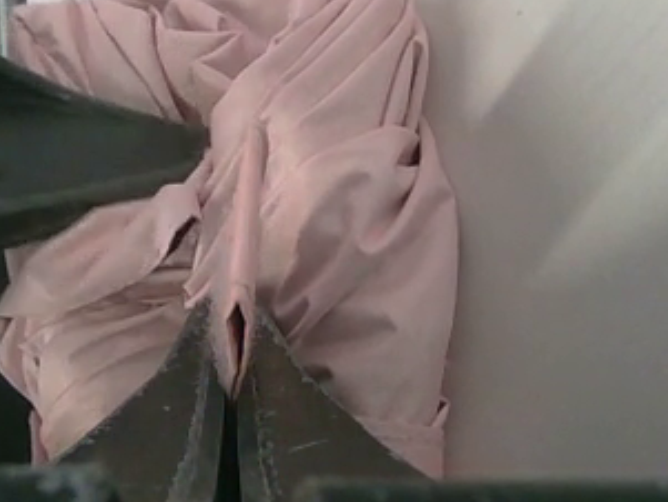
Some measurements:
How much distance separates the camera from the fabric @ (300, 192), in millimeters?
About 141 millimeters from the camera.
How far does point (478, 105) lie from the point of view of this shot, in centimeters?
15.6 centimeters.
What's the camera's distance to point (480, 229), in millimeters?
I'd say 153 millimeters.
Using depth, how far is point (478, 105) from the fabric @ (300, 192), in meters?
Estimated: 0.038 meters.
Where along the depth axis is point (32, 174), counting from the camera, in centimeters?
That's 15.1 centimeters.
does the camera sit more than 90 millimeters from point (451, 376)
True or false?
True
